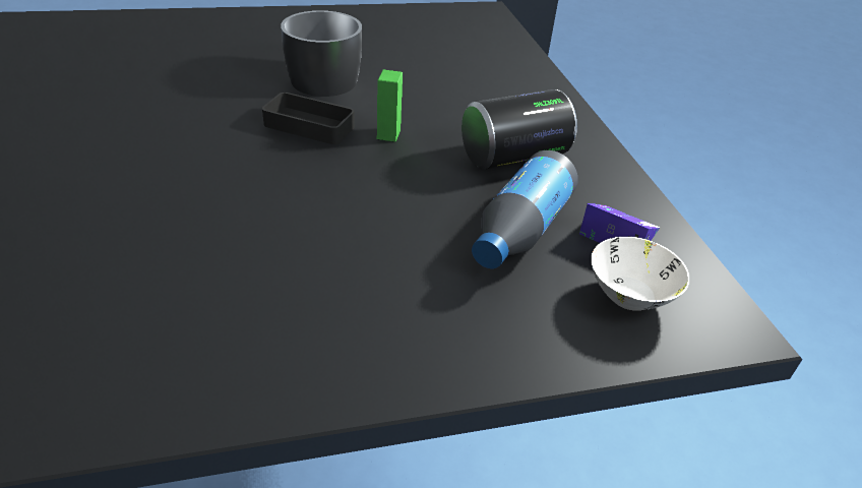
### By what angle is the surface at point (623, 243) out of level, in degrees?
67

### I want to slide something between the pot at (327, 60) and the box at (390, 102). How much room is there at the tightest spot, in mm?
91

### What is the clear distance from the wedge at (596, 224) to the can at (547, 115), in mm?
82

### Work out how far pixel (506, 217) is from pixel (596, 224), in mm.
106

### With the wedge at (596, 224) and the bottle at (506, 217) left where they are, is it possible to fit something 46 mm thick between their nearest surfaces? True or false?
false

